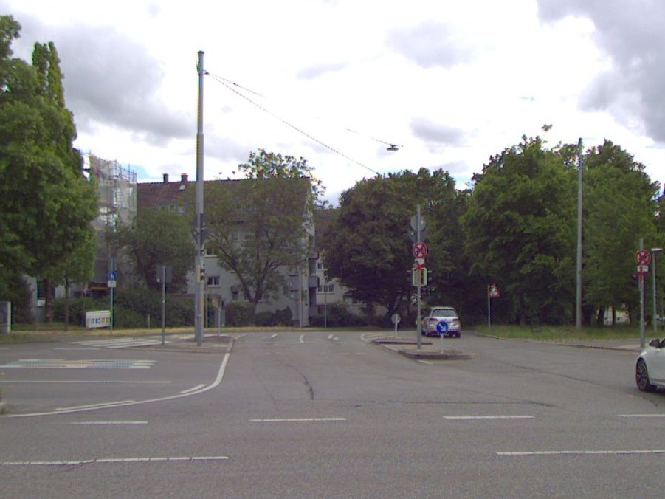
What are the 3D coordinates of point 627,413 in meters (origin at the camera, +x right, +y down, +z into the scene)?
(4.64, 2.49, 11.64)

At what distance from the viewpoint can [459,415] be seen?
36.5 ft

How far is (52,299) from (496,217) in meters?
28.6

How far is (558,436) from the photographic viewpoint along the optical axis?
956 centimetres

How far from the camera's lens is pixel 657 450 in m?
8.42

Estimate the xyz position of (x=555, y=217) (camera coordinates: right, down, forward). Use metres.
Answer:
(12.95, -1.77, 43.51)

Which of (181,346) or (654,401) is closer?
(654,401)

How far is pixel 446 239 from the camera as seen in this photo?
69488 mm

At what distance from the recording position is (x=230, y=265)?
225ft

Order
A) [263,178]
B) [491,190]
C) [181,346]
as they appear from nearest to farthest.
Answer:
[181,346] < [491,190] < [263,178]

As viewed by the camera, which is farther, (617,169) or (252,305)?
(252,305)

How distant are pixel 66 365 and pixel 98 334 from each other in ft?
39.6

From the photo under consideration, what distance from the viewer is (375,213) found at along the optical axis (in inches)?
2241

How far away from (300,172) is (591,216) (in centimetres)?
2956

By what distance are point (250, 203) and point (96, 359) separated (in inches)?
1970

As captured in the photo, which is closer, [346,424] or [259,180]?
[346,424]

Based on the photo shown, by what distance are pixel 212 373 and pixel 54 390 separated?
428 centimetres

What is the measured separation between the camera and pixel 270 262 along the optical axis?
2499 inches

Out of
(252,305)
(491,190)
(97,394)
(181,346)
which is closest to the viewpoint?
(97,394)

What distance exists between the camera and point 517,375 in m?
17.5

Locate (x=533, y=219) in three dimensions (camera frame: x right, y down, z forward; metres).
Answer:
(11.67, -1.62, 43.28)

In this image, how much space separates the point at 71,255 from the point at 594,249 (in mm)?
27526

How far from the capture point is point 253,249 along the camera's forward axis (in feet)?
224
